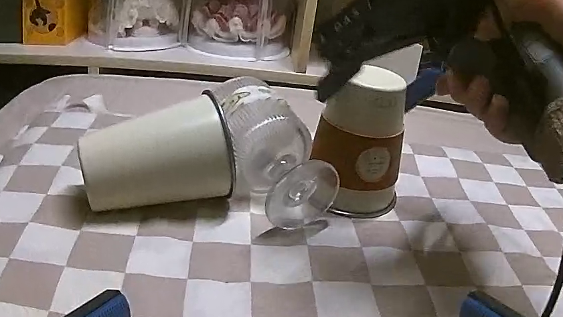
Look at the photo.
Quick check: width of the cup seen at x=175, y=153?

65 mm.

